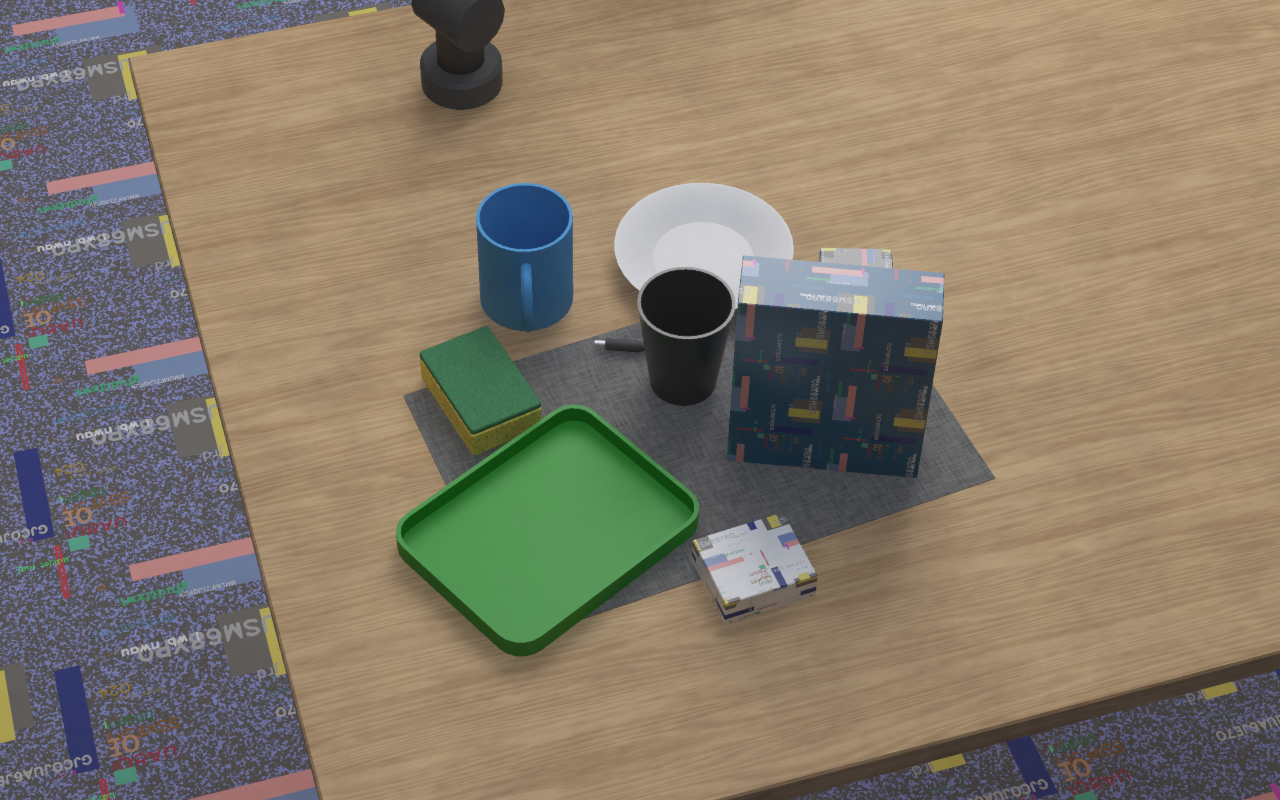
Prompt: Please tell me the depth of pixel column 529, row 210 as seen from the camera. Measure in m. No need to be exact.
Response: 2.2

Prompt: How far apart, point to point, are pixel column 435, row 564 and the box located at column 754, row 568, in m? No need to be exact.
Response: 0.3

Prompt: What distance separates the box located at column 754, row 568 from the camera, in m? No need to be exact.
Response: 2.0

Prompt: Checking: how far is pixel column 435, row 564 from my camera right now, in m? No need to be exact.
Response: 2.1

